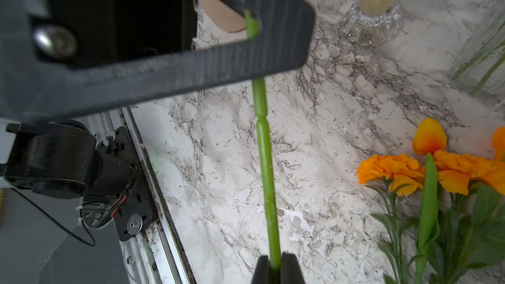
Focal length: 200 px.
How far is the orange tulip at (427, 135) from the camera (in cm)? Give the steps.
Physical span ≈ 3.8 cm
Endpoints: (422, 121), (433, 153)
Span in the image = √((433 − 422)² + (153 − 121)²) = 34 px
Depth = focal length × physical span / span in the image = 200 × 3.8 / 34 = 22.4 cm
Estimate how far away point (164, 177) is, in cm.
36.1
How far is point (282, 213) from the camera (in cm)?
29.3
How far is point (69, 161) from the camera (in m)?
0.25
